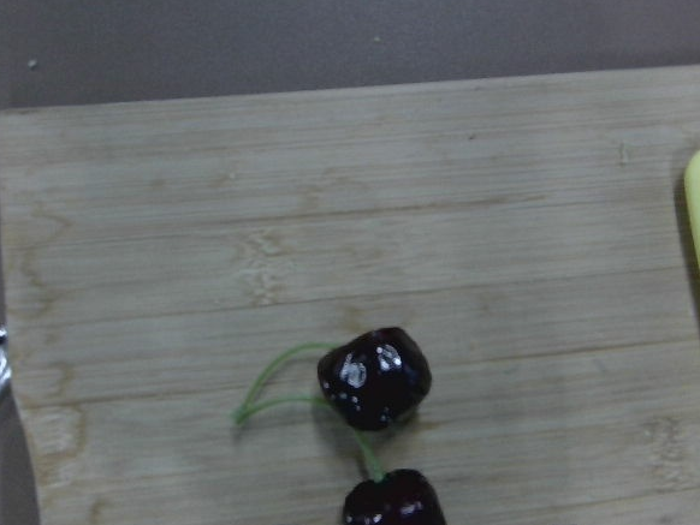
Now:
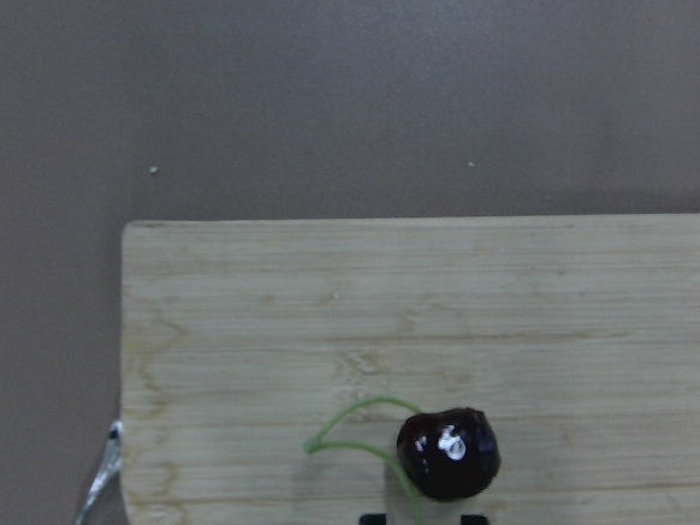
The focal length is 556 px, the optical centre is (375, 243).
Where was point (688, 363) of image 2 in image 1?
[608, 223]
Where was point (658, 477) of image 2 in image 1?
[584, 341]
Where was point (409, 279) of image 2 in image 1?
[310, 153]
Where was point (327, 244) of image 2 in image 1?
[219, 121]
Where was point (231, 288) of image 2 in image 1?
[117, 174]
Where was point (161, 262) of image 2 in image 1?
[38, 151]
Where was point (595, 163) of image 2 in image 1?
[505, 28]
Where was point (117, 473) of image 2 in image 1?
[11, 382]
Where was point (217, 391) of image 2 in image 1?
[109, 283]
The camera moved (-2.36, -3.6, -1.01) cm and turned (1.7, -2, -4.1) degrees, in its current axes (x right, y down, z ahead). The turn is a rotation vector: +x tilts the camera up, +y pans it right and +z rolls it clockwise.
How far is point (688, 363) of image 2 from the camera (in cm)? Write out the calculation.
In image 1: (608, 223)
Lens distortion: small
With the camera's turn undone = (608, 223) rotated by (-1.7, 2, 4.1) degrees = (631, 257)
Shift in y = 257 − 363 = -106 px
Pixels from centre = 257 − 243 = 14 px
Depth = (focal length × move down − pixels from centre × move ahead) / shift = (556 × (-3.6) − 14 × (-1.01)) / (-106) = (-2001.6 − (-14.14)) / (-106) = -1987.46 / (-106) = 18.7 cm
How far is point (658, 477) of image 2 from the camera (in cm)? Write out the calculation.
In image 1: (584, 341)
Lens distortion: small
With the camera's turn undone = (584, 341) rotated by (-1.7, 2, 4.1) degrees = (599, 375)
Shift in y = 375 − 477 = -102 px
Pixels from centre = 375 − 243 = 132 px
Depth = (focal length × move down − pixels from centre × move ahead) / shift = (556 × (-3.6) − 132 × (-1.01)) / (-102) = (-2001.6 − (-133.32)) / (-102) = -1868.28 / (-102) = 18.3 cm
